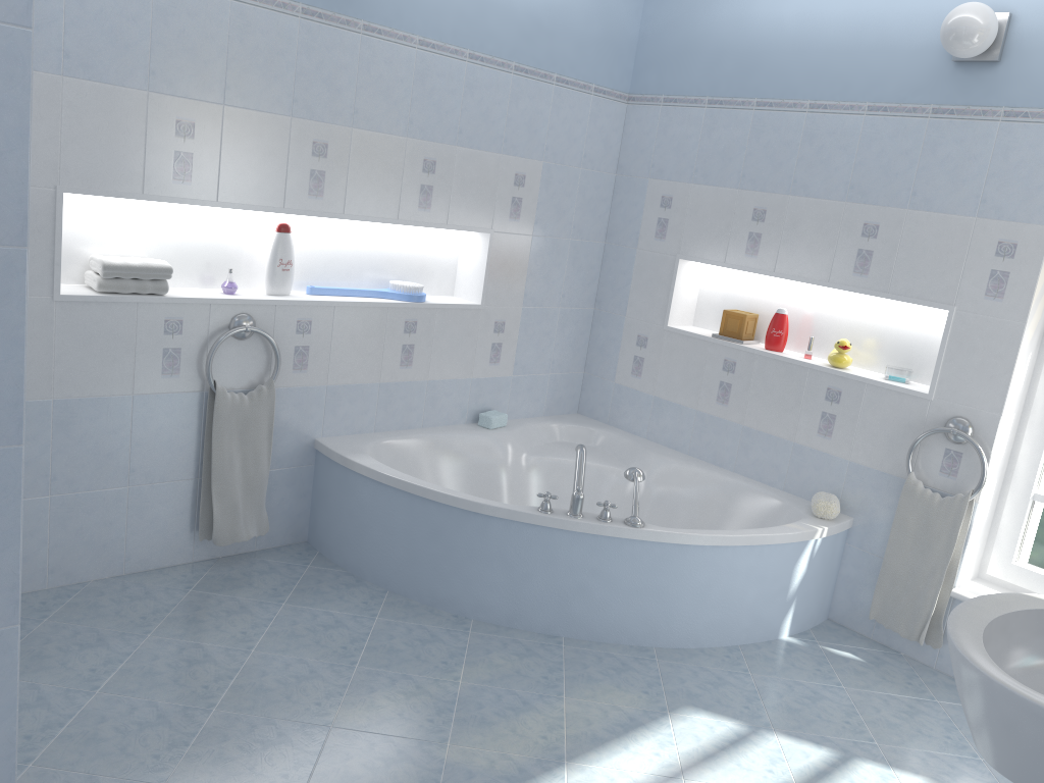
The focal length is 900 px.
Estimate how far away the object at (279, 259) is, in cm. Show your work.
Endpoints: (283, 222), (278, 295)
True size ≈ 27.9 cm
Size in pixels = sqrt((283 - 278)^2 + (295 - 222)^2) = 73 px
Depth = focal length * true size / size in pixels = 900 * 27.9 / 73 = 344.0 cm
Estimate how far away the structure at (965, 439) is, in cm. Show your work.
Endpoints: (910, 446), (986, 479)
True size ≈ 30.4 cm
Size in pixels = sqrt((986 - 910)^2 + (479 - 446)^2) = 83 px
Depth = focal length * true size / size in pixels = 900 * 30.4 / 83 = 329.6 cm
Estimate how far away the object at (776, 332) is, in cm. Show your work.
Endpoints: (781, 308), (773, 351)
True size ≈ 19.1 cm
Size in pixels = sqrt((781 - 773)^2 + (351 - 308)^2) = 44 px
Depth = focal length * true size / size in pixels = 900 * 19.1 / 44 = 390.7 cm
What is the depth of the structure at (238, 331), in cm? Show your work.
Endpoints: (247, 313), (210, 390)
True size ≈ 31.3 cm
Size in pixels = sqrt((247 - 210)^2 + (390 - 313)^2) = 85 px
Depth = focal length * true size / size in pixels = 900 * 31.3 / 85 = 331.4 cm
